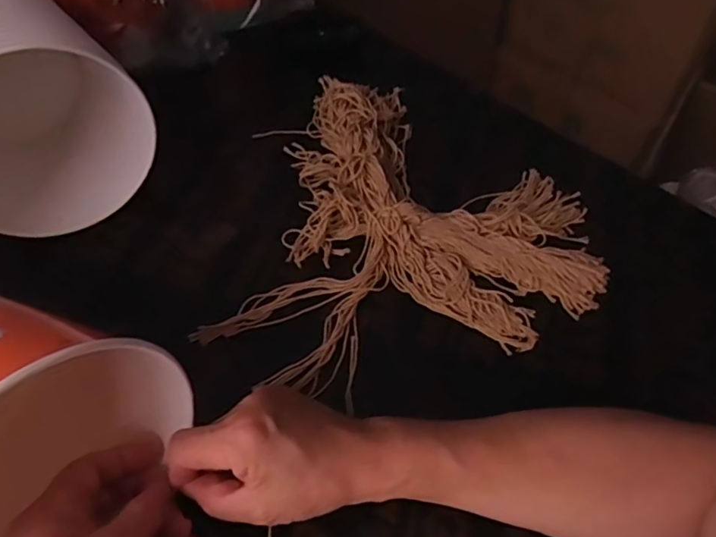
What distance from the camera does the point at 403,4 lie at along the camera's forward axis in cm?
161.0

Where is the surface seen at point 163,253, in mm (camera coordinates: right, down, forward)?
(-169, -13, 491)

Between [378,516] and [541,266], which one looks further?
[541,266]

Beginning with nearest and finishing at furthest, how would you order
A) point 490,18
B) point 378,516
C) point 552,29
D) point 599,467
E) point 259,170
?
point 599,467, point 378,516, point 259,170, point 552,29, point 490,18

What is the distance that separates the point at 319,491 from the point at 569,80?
4.246 ft

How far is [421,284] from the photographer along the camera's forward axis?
0.463 meters

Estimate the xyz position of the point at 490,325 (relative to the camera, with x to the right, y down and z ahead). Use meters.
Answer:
(0.105, 0.046, 0.437)

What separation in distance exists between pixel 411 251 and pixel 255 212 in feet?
0.513

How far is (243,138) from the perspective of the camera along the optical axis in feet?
1.958

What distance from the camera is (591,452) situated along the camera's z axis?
0.311 metres

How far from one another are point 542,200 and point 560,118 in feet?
3.400

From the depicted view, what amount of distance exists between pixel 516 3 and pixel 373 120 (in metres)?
1.030

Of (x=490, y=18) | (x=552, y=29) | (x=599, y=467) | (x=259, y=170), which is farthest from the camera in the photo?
(x=490, y=18)

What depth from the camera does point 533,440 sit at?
1.055 feet

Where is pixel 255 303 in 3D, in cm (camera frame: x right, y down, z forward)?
(-8.2, 2.9, 45.3)

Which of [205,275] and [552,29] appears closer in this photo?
[205,275]

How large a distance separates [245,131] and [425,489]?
429 millimetres

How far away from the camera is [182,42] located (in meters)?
0.685

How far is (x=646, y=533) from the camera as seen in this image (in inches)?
11.73

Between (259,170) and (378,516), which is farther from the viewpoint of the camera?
(259,170)

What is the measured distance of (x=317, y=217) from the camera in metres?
0.491

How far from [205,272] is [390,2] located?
140.6 centimetres

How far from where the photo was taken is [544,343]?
0.424 metres
